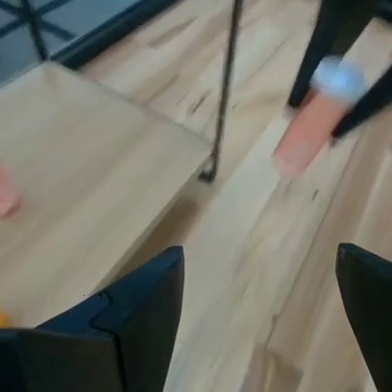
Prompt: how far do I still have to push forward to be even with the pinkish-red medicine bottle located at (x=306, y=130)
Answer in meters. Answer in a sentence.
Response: The forward distance from the fingertips along the gripper's axis to the pinkish-red medicine bottle located at (x=306, y=130) is 0.089 m.

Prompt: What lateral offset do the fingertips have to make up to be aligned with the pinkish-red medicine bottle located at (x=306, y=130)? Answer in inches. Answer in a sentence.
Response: To line the gripper up with the pinkish-red medicine bottle located at (x=306, y=130), it needs to move 1.2 in to the right.

